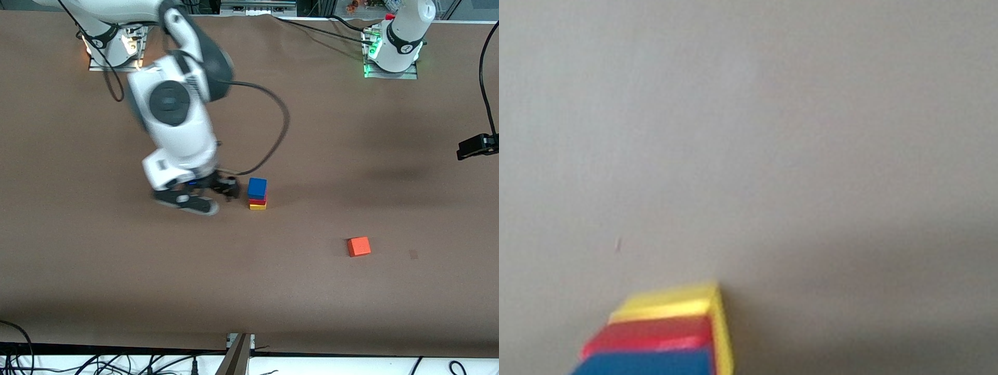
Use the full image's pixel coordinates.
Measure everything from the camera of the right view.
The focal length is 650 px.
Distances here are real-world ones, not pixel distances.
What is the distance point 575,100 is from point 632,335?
14.1 centimetres

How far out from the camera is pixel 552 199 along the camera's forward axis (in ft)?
1.138

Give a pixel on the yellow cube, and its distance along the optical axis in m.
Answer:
[681,306], 0.312 m

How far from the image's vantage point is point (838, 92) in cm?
34.1

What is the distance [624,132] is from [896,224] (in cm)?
15.0

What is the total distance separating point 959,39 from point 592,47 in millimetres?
191

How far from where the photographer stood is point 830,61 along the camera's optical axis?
1.115 ft

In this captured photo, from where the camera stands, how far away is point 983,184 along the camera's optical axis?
0.341m

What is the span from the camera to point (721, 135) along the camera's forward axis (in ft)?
1.125

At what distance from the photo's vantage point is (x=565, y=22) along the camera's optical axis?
342 mm

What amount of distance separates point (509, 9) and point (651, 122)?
0.097 meters

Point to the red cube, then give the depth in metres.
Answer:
(658,342), 0.251 metres

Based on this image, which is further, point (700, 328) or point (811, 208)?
point (811, 208)

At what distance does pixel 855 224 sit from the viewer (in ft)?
1.128

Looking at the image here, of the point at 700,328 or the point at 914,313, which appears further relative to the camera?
the point at 914,313

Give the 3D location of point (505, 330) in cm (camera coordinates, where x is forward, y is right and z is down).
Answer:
(35.1, -13.4, 7.8)

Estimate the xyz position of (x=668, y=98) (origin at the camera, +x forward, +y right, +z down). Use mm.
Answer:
(343, -42, -46)

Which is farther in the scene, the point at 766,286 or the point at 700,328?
the point at 766,286

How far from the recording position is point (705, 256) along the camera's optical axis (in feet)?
1.137
